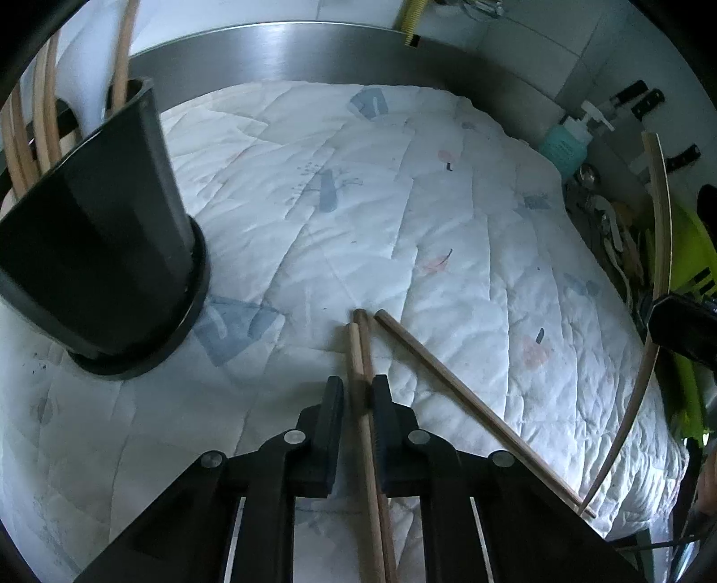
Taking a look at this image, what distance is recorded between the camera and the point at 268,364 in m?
0.13

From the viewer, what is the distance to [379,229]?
0.18 m

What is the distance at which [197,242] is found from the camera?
0.13 metres

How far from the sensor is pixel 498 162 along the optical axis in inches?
10.34

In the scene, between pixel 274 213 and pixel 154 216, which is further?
pixel 274 213

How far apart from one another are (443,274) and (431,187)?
0.09 meters

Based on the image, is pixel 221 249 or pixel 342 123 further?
pixel 342 123

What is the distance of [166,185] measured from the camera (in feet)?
0.27

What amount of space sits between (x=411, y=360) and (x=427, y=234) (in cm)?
9.5

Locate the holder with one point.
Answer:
(97,251)

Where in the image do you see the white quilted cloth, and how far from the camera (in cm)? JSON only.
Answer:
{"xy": [404, 202], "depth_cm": 19.8}

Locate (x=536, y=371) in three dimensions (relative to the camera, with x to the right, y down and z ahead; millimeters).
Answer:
(118, 40, 154)

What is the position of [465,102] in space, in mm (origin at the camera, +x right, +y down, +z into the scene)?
(165, -322, 314)

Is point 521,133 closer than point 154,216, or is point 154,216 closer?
point 154,216

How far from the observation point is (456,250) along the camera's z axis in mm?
187

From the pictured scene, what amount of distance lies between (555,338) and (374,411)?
159 millimetres

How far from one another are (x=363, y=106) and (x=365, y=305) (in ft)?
0.72

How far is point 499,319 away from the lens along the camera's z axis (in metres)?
0.17

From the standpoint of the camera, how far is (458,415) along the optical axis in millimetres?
134
